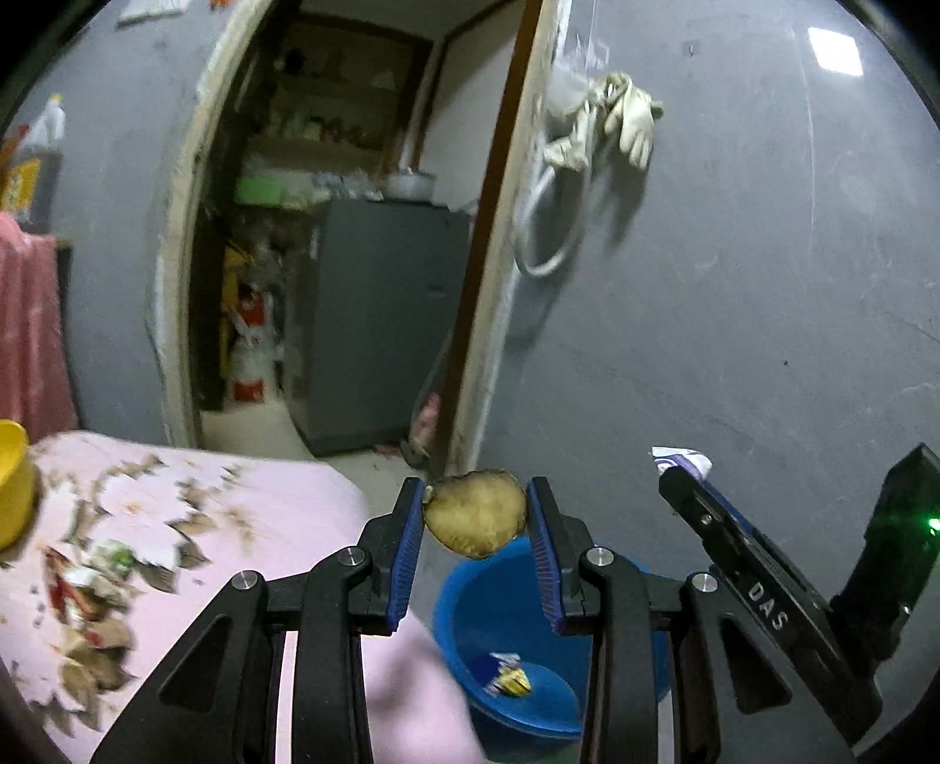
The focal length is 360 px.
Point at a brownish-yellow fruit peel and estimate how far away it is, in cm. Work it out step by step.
Location: (476, 513)
Endpoints: (466, 473), (487, 557)
Span in pixels = √((487 − 466)² + (557 − 473)²) = 87 px
True span ≈ 2.8 cm
Depth = focal length × true span / span in pixels = 360 × 2.8 / 87 = 11.6 cm
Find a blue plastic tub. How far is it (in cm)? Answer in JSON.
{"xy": [499, 623], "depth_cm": 43.5}
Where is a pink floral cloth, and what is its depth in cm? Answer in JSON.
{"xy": [194, 529], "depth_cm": 18.6}
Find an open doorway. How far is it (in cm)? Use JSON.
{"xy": [352, 265], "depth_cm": 94.2}
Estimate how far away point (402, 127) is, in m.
1.480
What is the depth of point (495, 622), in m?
0.431
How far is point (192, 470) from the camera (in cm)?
23.6
